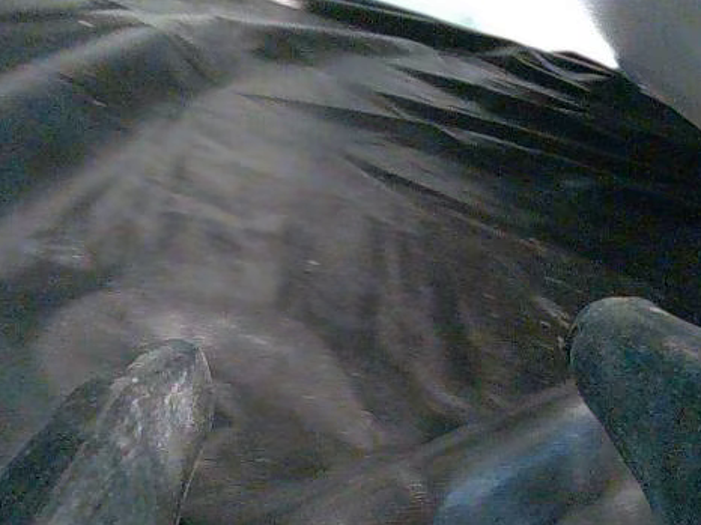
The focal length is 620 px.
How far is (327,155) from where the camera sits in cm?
24.3

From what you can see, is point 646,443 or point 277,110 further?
point 277,110

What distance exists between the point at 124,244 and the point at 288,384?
2.50 inches

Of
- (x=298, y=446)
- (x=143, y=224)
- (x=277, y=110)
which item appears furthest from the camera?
(x=277, y=110)

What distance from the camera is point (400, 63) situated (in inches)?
14.00

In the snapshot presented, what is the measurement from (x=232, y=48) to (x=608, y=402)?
0.860 ft

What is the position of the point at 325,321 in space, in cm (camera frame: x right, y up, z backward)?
(-0.6, -1.6, -16.2)

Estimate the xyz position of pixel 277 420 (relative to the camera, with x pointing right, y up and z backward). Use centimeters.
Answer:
(-1.6, -3.4, -13.0)

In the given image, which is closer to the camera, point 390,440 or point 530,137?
point 390,440

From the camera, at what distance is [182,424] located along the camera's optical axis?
8.8 cm

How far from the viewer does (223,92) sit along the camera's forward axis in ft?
0.866

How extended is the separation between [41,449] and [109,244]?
0.352 ft

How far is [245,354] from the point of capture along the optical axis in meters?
0.147

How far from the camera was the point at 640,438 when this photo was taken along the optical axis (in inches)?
3.28

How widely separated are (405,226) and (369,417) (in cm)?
9.1

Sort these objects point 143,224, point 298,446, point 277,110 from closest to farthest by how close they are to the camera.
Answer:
point 298,446 < point 143,224 < point 277,110

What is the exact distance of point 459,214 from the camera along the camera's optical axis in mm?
235

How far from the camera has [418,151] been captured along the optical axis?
0.274 m

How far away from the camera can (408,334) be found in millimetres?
164

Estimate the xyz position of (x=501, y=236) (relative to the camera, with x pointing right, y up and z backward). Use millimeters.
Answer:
(57, 9, -228)

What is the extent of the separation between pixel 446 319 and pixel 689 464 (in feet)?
0.341

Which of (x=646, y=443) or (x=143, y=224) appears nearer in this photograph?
(x=646, y=443)

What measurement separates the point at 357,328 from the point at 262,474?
0.055 m
